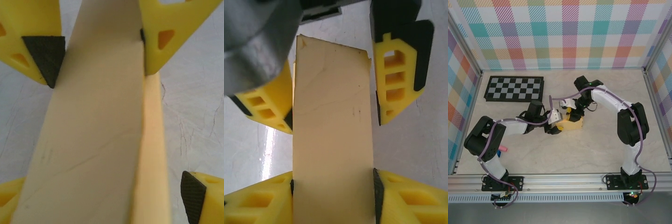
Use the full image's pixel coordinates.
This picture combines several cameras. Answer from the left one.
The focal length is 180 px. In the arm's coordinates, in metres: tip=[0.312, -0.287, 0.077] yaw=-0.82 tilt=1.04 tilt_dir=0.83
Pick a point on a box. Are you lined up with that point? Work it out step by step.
Box: pixel (97, 140)
Where the gripper would land if it went straight down: (119, 182)
Error right in the image: about 0.000 m
Error up in the image: about 0.001 m
Image right, in the arm's axes = (cos(yaw), sin(yaw)) = (cos(-0.82), sin(-0.82)) = (0.682, -0.731)
Image up, in the arm's axes = (-sin(yaw), cos(yaw)) = (0.731, 0.682)
Move = error right * image right + error up * image up = 0.000 * (0.682, -0.731) + 0.001 * (0.731, 0.682) = (0.001, 0.001) m
New position = tip + move = (0.312, -0.287) + (0.001, 0.001) = (0.313, -0.286) m
Length of the move = sqrt(0.001^2 + 0.001^2) = 0.001 m
Lined up (within 0.02 m)? 0.001 < 0.02, so yes
